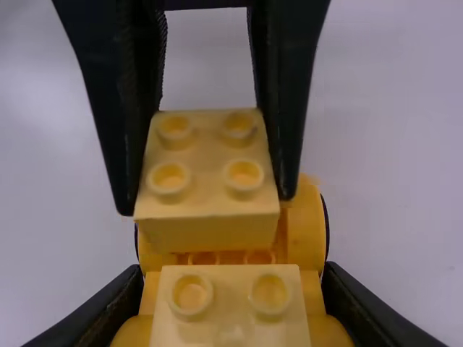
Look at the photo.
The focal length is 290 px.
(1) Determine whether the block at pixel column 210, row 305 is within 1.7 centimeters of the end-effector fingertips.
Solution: No.
